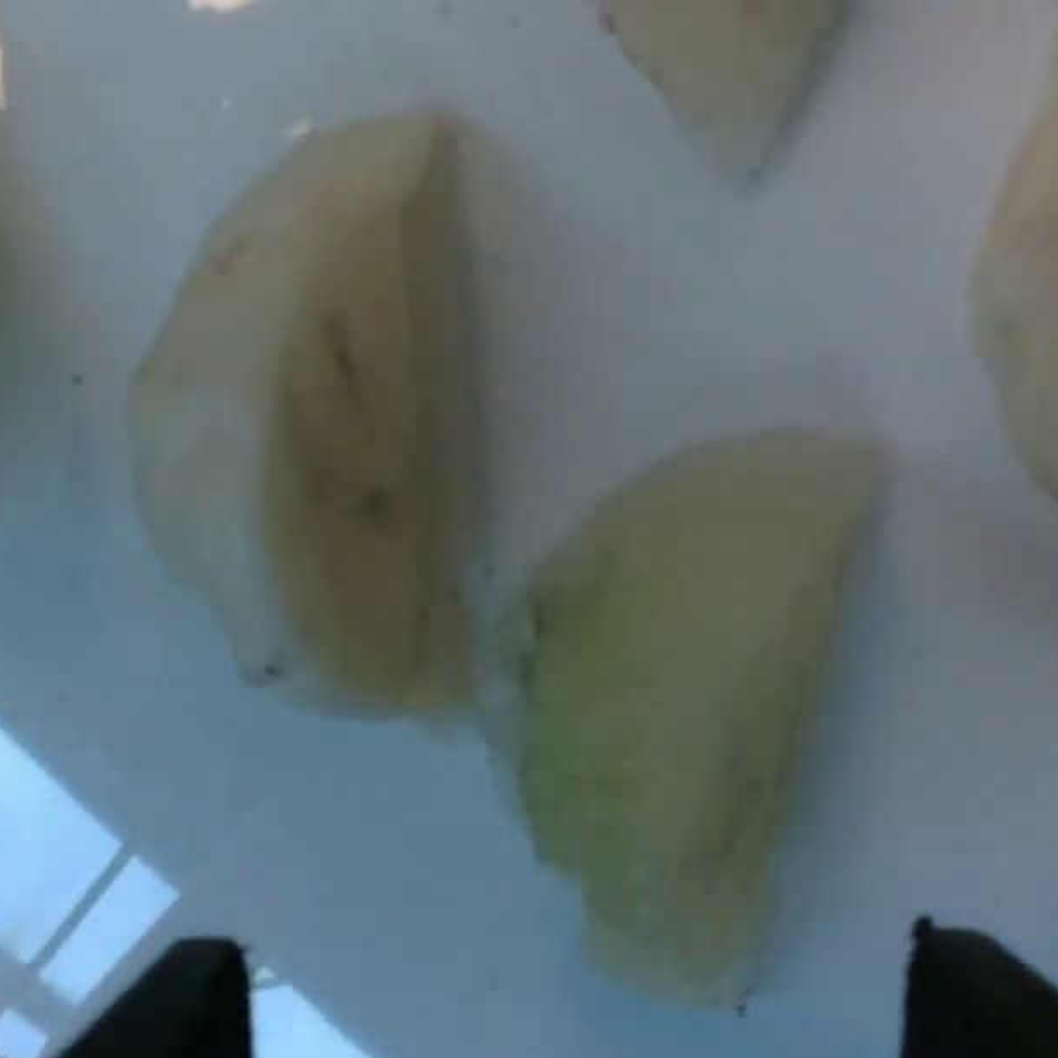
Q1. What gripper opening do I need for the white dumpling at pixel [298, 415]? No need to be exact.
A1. around 3cm

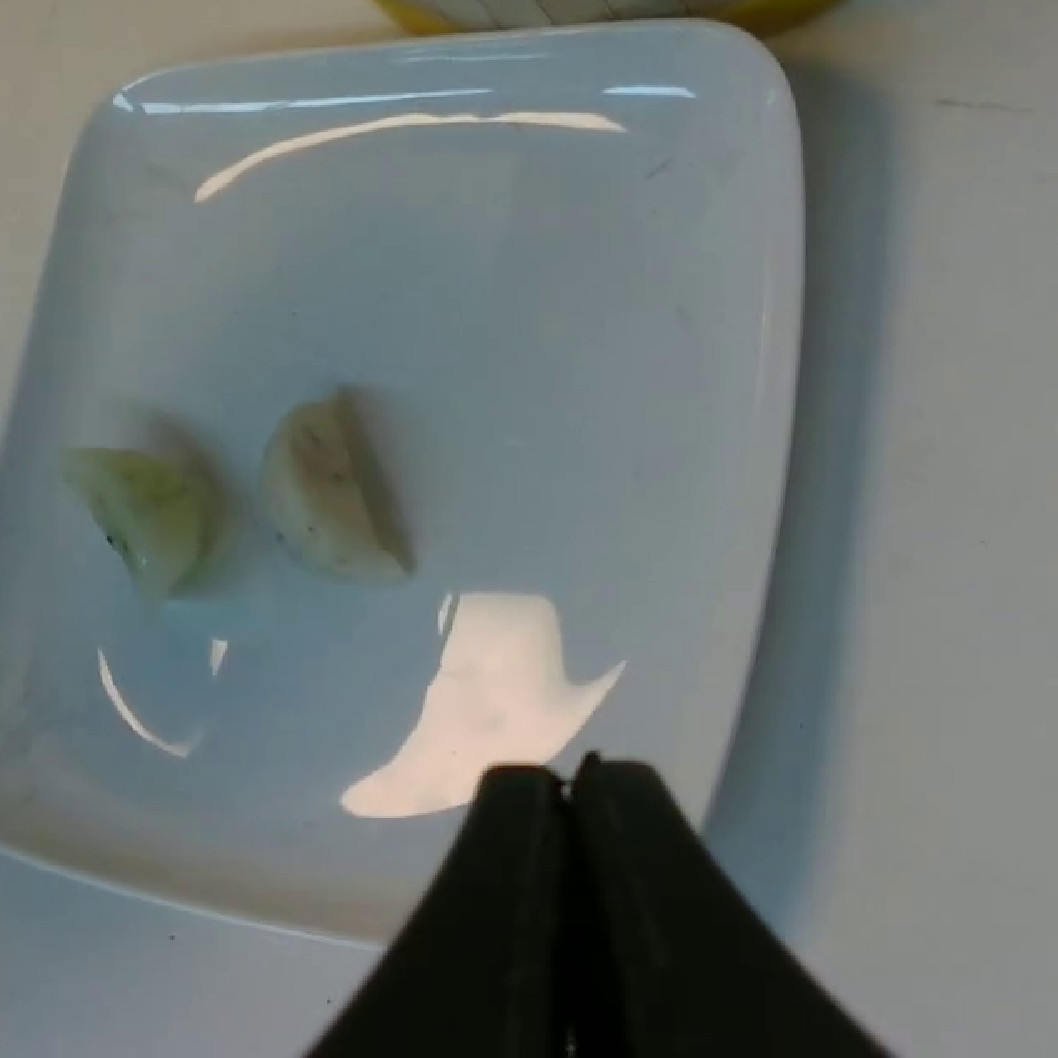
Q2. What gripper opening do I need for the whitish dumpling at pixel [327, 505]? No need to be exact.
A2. around 3cm

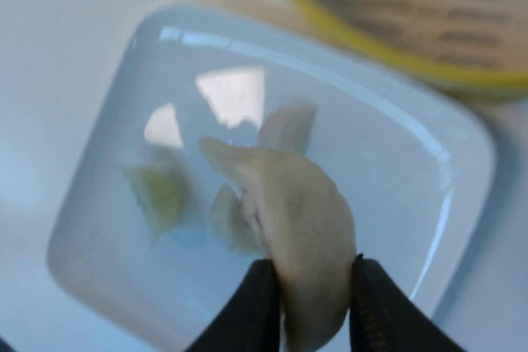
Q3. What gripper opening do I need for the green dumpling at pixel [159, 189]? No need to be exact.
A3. around 3cm

